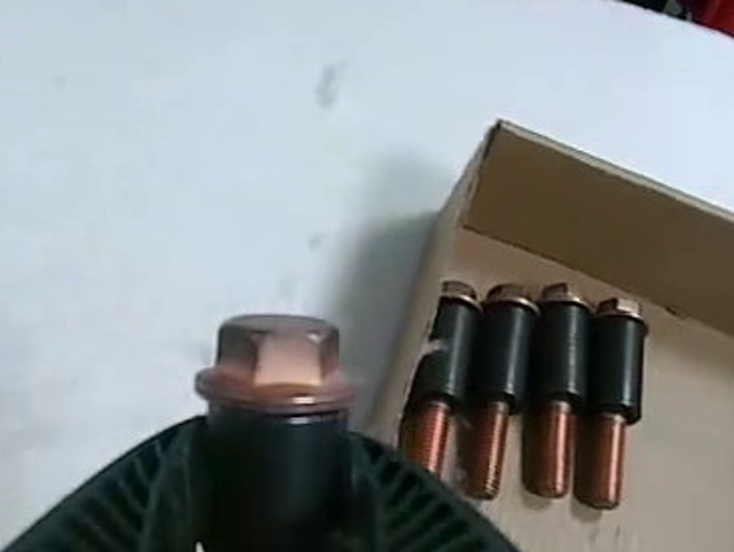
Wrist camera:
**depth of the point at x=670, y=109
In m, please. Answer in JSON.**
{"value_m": 0.421}

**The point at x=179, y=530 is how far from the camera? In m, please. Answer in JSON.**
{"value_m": 0.114}

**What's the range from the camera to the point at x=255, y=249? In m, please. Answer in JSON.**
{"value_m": 0.311}

